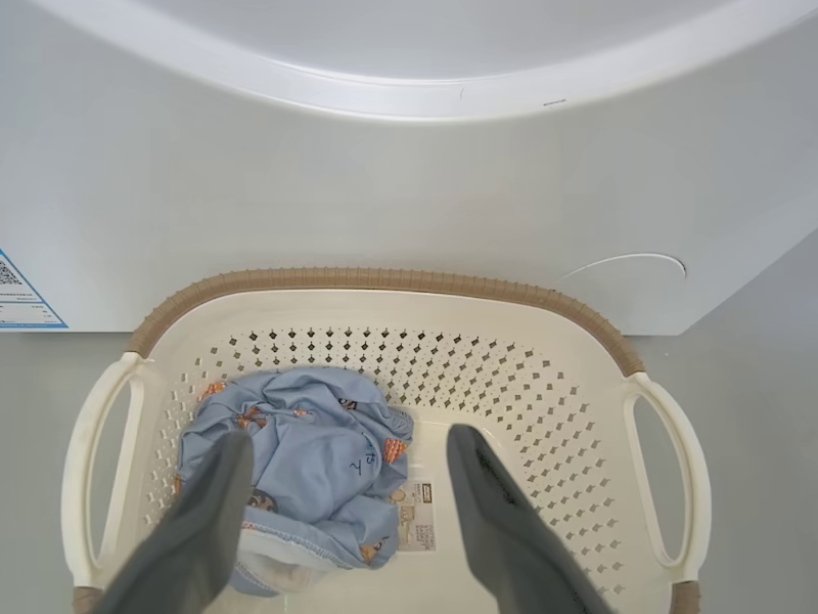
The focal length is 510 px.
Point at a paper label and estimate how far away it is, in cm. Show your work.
Pixel: (413, 496)
Edge pixels: (410, 479), (415, 550)
Apparent size = sqrt((415 - 410)**2 + (550 - 479)**2) = 71 px
Physical size ~ 4.8 cm
Depth = focal length * physical size / apparent size = 510 * 4.8 / 71 = 34.5 cm
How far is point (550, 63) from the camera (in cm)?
21.5
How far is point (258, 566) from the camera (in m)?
0.285
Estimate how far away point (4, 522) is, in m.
0.323
